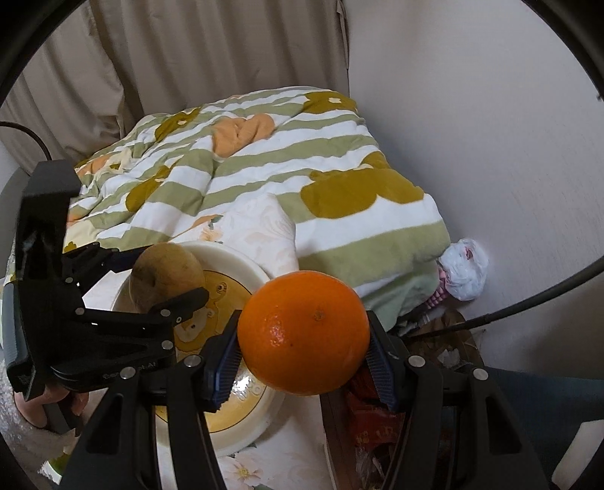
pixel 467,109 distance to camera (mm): 356
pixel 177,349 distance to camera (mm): 187
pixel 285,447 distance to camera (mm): 144
